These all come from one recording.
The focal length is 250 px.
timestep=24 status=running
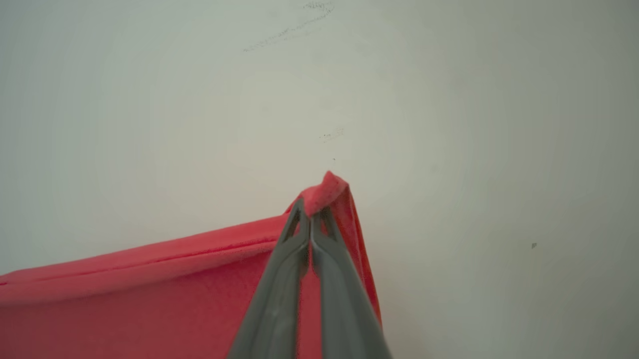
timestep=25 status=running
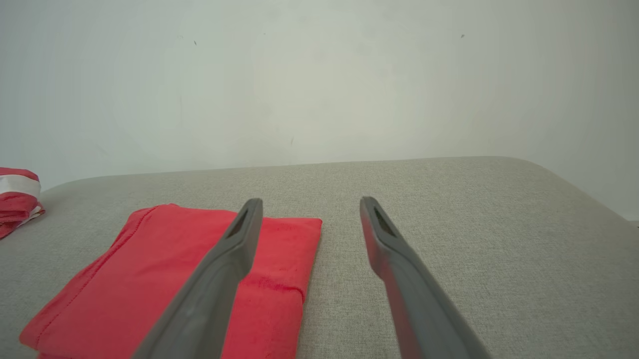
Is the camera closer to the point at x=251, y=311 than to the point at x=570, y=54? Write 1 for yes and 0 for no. 1
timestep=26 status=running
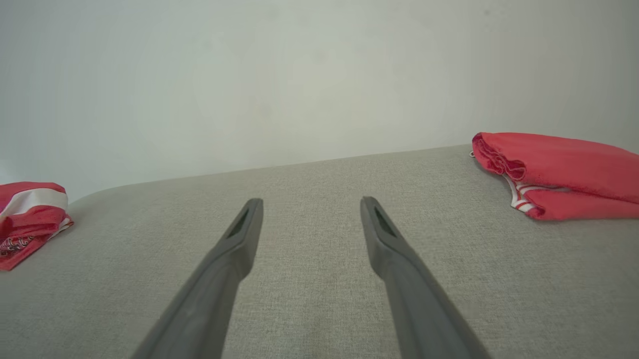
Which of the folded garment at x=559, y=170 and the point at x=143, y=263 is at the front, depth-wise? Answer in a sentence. That's the folded garment at x=559, y=170.
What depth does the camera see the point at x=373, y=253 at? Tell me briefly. About 0.091 m from the camera.
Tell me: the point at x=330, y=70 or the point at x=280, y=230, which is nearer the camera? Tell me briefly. The point at x=280, y=230.
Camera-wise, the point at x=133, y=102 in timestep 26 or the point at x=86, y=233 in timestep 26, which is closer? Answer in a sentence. The point at x=86, y=233 in timestep 26 is closer to the camera.
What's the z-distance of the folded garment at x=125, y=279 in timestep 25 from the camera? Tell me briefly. 0.222 m, roughly.
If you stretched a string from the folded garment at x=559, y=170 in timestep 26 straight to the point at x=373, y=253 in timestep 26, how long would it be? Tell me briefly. Straight line: 0.276 m.
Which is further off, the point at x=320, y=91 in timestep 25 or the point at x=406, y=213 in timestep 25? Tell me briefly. The point at x=320, y=91 in timestep 25.
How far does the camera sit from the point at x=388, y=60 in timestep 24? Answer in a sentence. It's about 0.269 m away.
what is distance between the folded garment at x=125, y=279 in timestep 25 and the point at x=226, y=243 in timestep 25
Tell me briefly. Close to 0.212 m.
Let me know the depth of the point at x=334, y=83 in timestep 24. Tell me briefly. Roughly 0.280 m.
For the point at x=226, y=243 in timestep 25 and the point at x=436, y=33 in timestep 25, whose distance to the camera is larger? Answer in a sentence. I think the point at x=436, y=33 in timestep 25.
